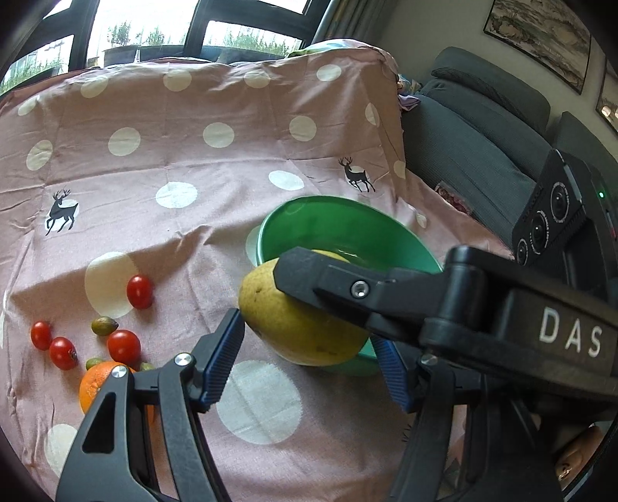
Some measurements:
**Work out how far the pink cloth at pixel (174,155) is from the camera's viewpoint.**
About 35.3 centimeters from the camera.

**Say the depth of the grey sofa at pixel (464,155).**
About 56.4 centimeters from the camera.

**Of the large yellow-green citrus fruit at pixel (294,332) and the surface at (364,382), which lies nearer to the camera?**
Closer: the large yellow-green citrus fruit at pixel (294,332)

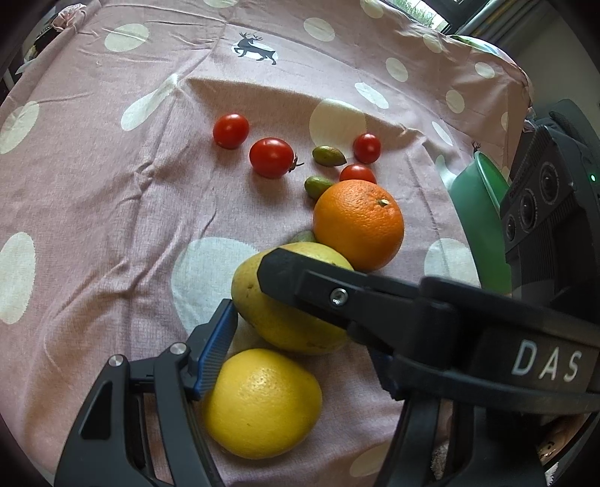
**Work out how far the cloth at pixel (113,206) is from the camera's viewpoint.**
About 9.1 centimeters from the camera.

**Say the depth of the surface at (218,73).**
About 17.2 centimeters from the camera.

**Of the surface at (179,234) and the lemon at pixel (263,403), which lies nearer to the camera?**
Closer: the lemon at pixel (263,403)

